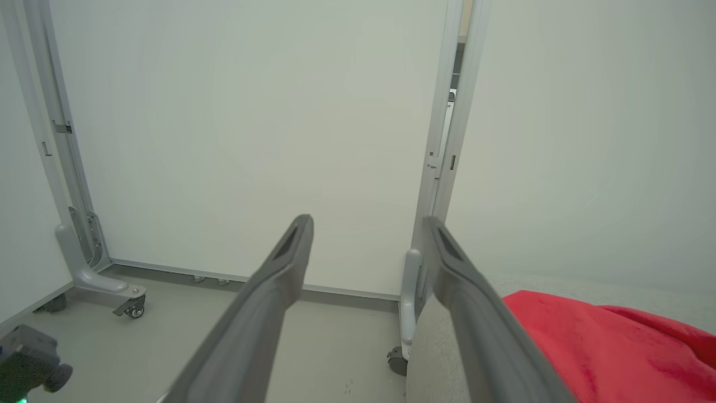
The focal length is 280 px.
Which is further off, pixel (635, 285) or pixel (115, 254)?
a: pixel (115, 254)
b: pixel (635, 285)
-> a
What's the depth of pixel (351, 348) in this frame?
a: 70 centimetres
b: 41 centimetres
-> a
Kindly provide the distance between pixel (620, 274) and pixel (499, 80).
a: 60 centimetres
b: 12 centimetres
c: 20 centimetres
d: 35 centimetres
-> a
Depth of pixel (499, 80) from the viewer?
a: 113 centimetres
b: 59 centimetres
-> b
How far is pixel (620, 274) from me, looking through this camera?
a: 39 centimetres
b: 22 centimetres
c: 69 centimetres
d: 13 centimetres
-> c
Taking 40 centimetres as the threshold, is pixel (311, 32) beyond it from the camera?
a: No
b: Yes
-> b
